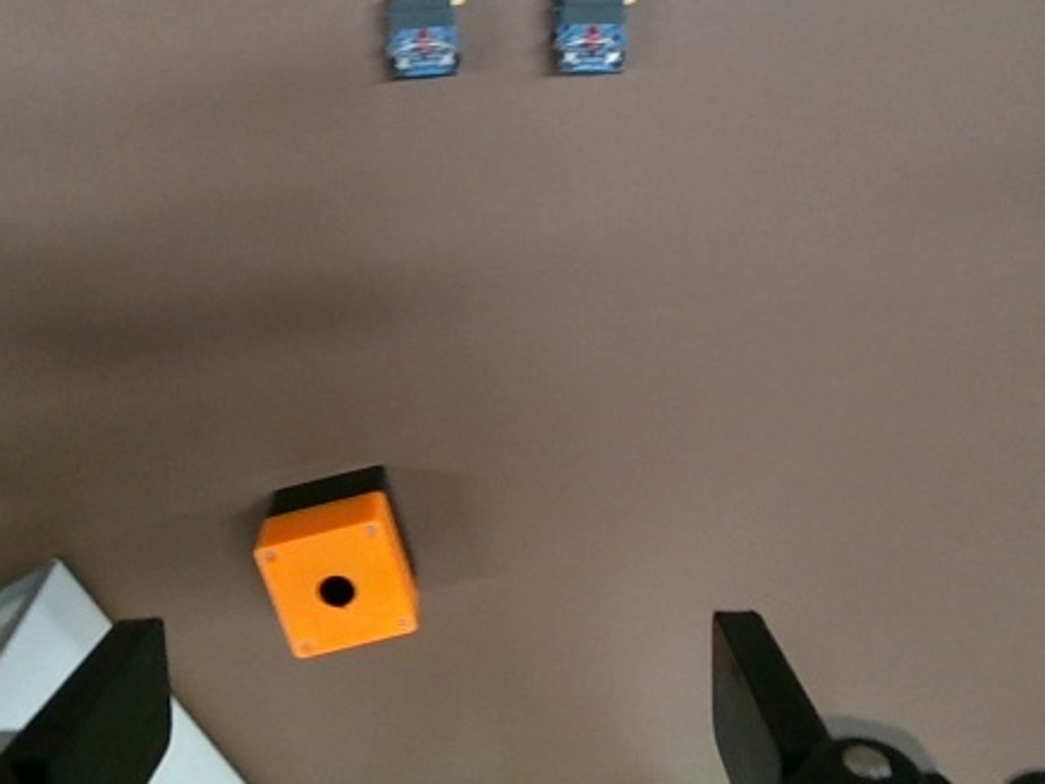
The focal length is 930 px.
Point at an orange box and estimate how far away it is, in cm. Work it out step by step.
Pixel: (331, 550)
Endpoints: (314, 481), (354, 646)
Apparent size = √((354 − 314)² + (646 − 481)²) = 170 px
Physical size ≈ 9.9 cm
Depth = focal length × physical size ÷ apparent size = 930 × 9.9 ÷ 170 = 54.2 cm
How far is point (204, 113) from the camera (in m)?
0.495
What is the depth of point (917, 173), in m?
0.532
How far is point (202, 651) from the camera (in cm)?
60.6
